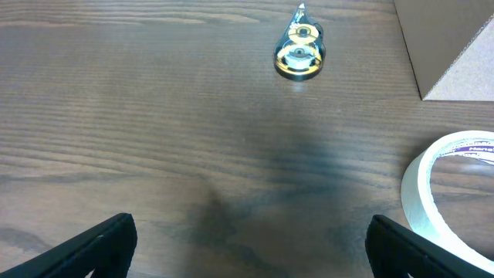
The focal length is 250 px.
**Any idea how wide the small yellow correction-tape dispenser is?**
Approx. 46 millimetres

